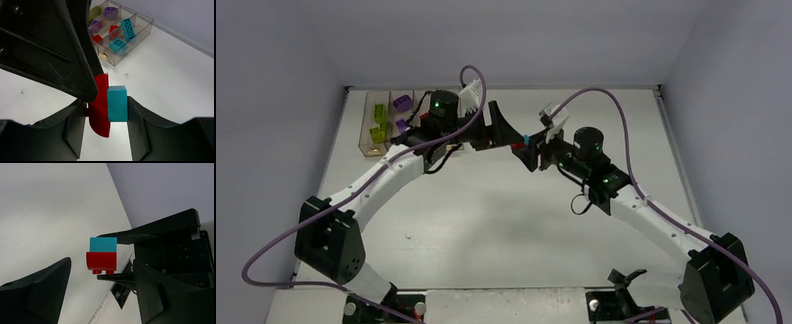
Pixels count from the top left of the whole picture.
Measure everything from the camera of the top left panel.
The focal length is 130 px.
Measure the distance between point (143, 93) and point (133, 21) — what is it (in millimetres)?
305

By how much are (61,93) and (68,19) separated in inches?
14.29

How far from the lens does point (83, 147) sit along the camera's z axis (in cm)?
33.6

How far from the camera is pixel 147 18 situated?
0.494m

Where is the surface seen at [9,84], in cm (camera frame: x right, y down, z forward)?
(-34.3, 1.6, 46.2)

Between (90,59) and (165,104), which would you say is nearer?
(90,59)

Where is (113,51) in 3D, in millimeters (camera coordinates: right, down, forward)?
(28, -104, 485)

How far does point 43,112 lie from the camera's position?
0.396 metres

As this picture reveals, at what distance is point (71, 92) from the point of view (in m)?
0.102

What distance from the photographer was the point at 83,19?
0.150 m

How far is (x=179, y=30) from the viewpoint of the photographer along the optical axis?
510 millimetres

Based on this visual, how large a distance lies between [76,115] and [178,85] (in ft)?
1.271

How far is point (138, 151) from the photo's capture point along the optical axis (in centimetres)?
8.6

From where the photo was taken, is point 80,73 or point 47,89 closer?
point 80,73

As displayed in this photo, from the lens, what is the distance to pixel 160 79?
1.368 ft

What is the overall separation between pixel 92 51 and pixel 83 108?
74 millimetres

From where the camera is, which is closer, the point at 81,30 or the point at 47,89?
the point at 81,30

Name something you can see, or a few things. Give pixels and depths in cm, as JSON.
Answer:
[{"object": "joined teal-and-red lego", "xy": [117, 103], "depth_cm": 12.6}]
